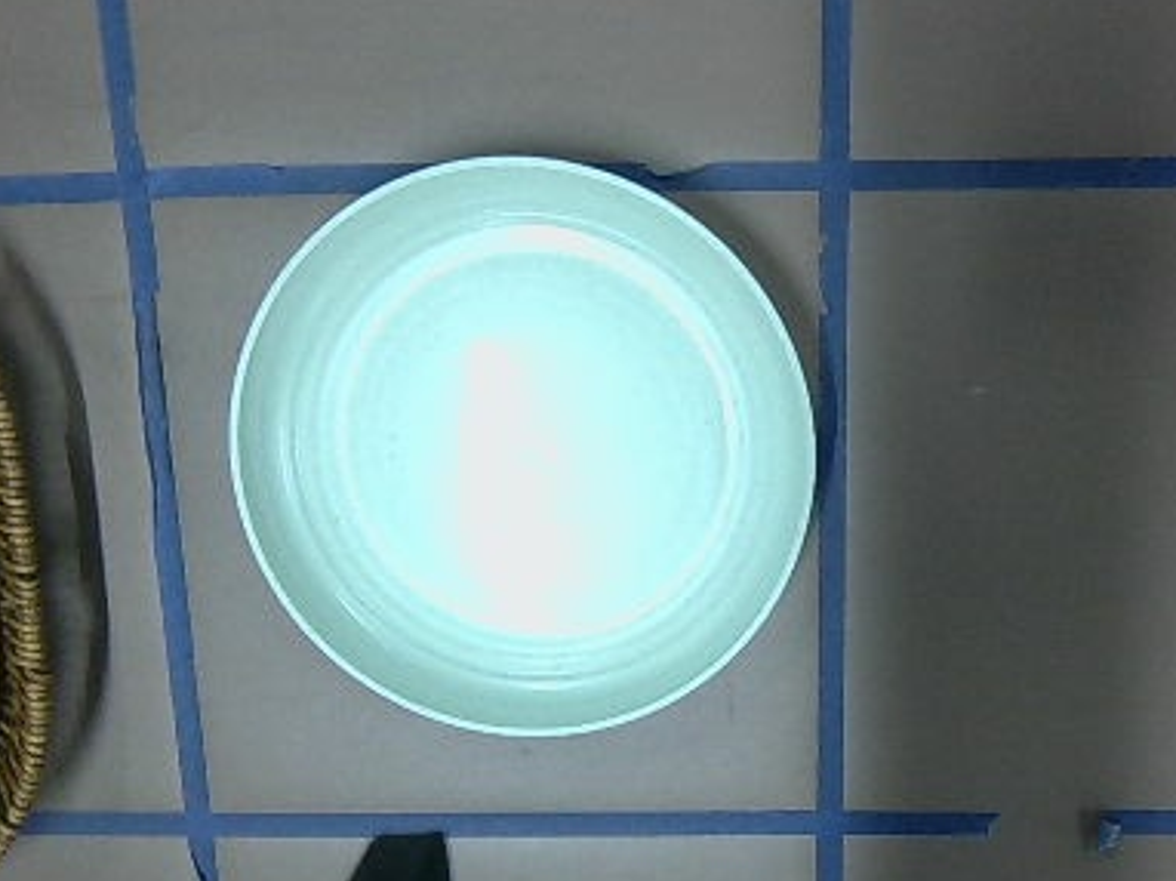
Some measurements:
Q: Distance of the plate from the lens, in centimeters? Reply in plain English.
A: The distance from the camera to the plate is 49.6 cm.
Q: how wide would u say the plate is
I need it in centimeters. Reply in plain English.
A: The real-world width of the plate is close to 19.5 cm.
